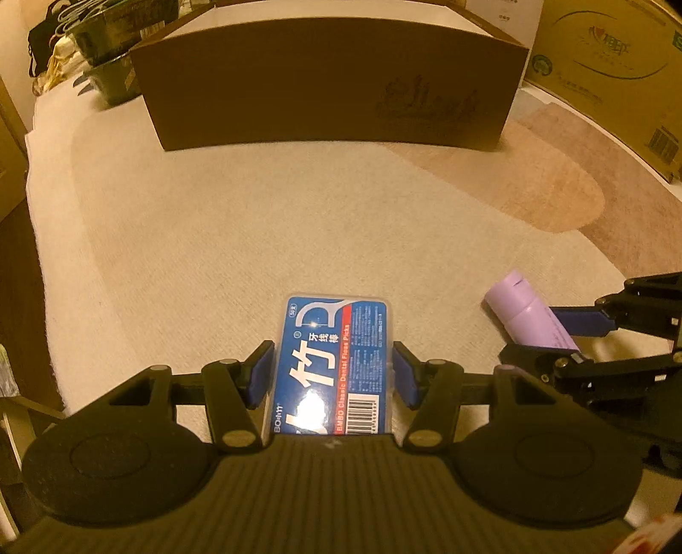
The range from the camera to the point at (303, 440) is 0.061 m.
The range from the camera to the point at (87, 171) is 0.273 m.
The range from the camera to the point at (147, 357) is 0.165 m.
